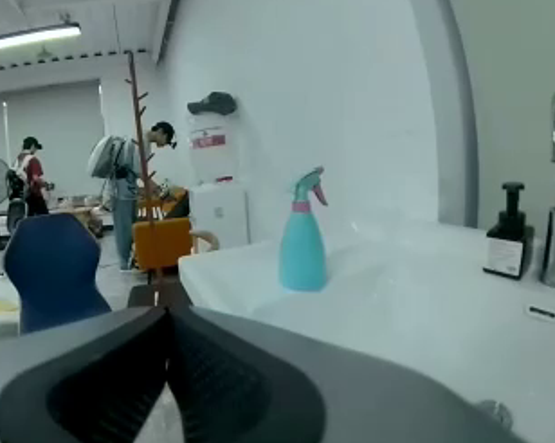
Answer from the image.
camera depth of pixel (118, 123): 356 centimeters
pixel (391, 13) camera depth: 55 centimeters
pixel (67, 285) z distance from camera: 101 centimeters
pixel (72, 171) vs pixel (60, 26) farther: Pixel (72, 171)
